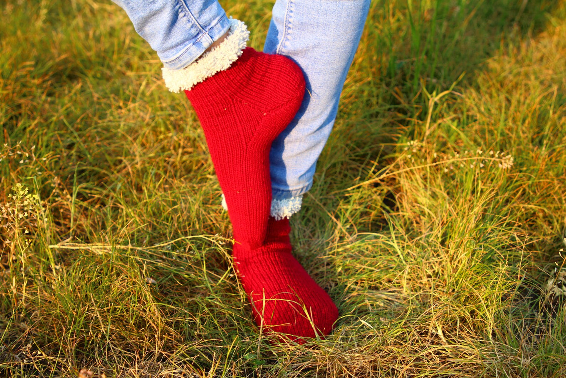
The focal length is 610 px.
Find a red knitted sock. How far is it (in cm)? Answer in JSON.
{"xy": [241, 122], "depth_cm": 86.6}
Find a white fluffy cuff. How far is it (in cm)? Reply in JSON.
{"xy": [208, 60], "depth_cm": 80.2}
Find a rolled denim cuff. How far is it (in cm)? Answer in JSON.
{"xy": [196, 46], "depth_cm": 78.2}
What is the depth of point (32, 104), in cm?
121.8
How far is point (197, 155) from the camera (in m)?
1.162
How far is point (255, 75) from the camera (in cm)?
85.2
